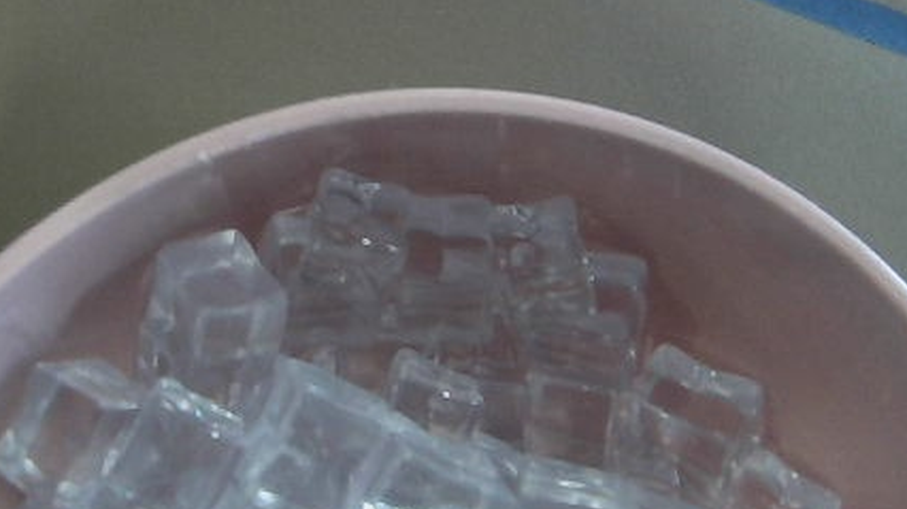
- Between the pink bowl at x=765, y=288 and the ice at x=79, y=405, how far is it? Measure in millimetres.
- About 130 millimetres.
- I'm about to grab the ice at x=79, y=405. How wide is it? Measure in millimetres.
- About 20 millimetres.
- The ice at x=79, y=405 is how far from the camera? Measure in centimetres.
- About 19.0 centimetres.
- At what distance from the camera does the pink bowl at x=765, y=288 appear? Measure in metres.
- About 0.178 metres.
